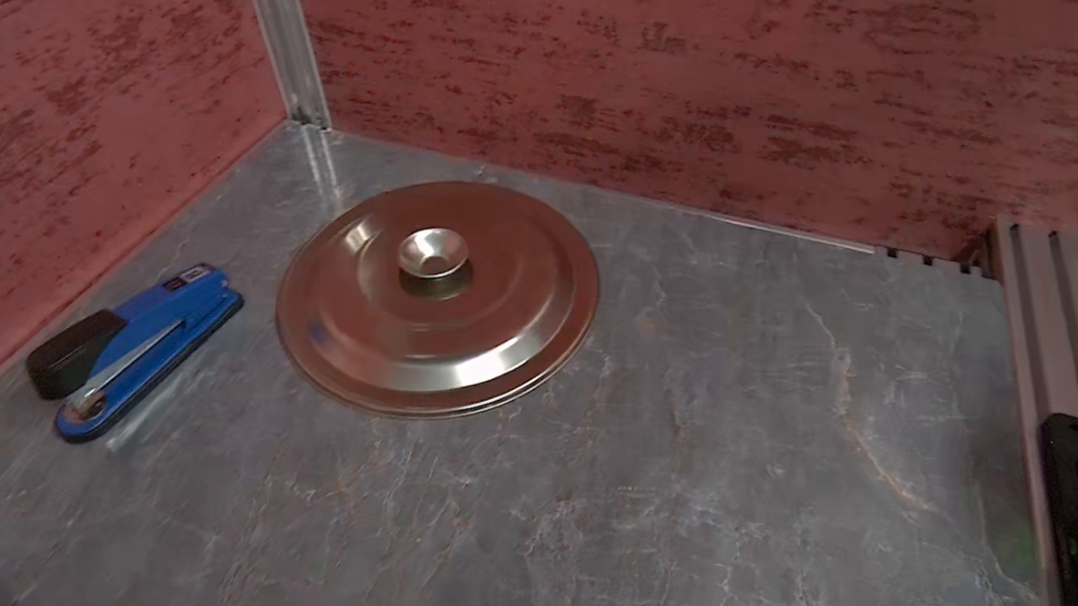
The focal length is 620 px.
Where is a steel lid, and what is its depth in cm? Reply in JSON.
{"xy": [435, 309], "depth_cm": 47.5}
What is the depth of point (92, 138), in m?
0.525
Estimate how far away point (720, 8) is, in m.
0.517
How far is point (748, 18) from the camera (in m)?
0.515
